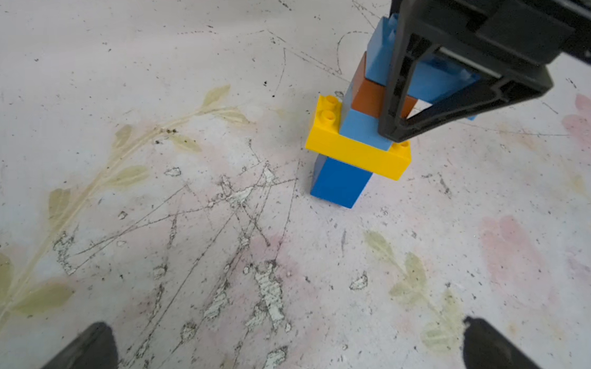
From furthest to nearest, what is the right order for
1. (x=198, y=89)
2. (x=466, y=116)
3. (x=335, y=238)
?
(x=198, y=89) → (x=335, y=238) → (x=466, y=116)

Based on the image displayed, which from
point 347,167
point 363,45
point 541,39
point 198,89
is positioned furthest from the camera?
point 363,45

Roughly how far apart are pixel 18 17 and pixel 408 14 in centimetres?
30.3

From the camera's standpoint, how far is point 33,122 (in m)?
0.238

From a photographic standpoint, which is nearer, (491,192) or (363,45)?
(491,192)

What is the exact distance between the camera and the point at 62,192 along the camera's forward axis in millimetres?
227

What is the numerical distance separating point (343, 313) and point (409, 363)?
0.048 metres

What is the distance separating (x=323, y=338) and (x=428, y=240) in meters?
0.104

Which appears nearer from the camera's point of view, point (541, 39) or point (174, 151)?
point (541, 39)

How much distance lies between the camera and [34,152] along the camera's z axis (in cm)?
23.2

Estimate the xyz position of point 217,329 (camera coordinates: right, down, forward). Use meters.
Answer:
(-0.046, 0.078, 0.219)

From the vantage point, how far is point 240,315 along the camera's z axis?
225 mm

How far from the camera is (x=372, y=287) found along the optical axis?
25.0 cm

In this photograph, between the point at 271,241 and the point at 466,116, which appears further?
the point at 271,241

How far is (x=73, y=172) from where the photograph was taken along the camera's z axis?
0.764 feet

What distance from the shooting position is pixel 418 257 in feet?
0.871

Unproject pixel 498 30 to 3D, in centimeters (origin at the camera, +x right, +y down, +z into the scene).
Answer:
(7.0, -5.0, 11.8)

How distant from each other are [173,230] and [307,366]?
0.369 feet

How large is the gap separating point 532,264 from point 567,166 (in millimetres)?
113

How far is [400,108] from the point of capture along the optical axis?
0.593 feet

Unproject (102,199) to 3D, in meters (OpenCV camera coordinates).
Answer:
(-0.125, 0.008, 0.231)

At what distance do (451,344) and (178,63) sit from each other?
0.277m

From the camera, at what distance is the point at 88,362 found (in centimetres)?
8.7
